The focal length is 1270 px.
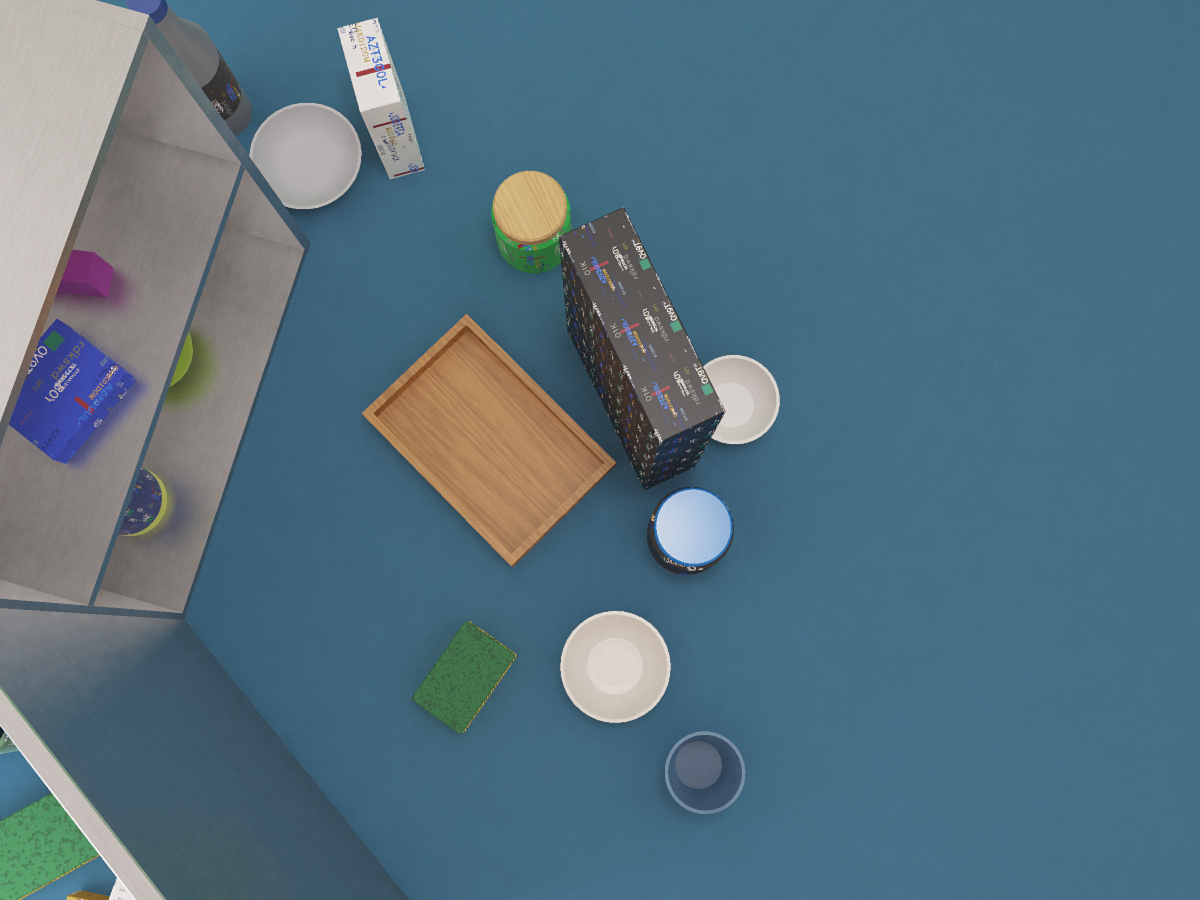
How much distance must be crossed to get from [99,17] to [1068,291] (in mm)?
926

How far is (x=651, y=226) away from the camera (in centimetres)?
129.0

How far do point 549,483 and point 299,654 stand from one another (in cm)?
29.1

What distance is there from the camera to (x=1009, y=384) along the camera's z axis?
49.84 inches

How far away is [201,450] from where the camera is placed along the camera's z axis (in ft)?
4.075

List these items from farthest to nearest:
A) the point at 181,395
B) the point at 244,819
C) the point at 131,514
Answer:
the point at 181,395 > the point at 131,514 > the point at 244,819

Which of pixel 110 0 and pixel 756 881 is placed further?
pixel 110 0

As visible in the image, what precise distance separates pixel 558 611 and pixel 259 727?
297 millimetres

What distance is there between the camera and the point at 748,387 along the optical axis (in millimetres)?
1259

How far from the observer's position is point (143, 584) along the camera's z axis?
122.2cm

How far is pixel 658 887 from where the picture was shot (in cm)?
119.2

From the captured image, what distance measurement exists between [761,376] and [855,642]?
27.3 centimetres

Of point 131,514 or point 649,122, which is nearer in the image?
point 131,514

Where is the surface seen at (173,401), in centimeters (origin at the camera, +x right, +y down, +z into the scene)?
(-41.9, -4.8, 124.9)

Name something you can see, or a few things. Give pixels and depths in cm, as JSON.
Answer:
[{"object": "sponge", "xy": [464, 677], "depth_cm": 119.2}]

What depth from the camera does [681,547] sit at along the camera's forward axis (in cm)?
113.9

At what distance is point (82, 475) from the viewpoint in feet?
3.304

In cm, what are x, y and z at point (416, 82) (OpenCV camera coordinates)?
(-18.9, -37.9, 131.2)
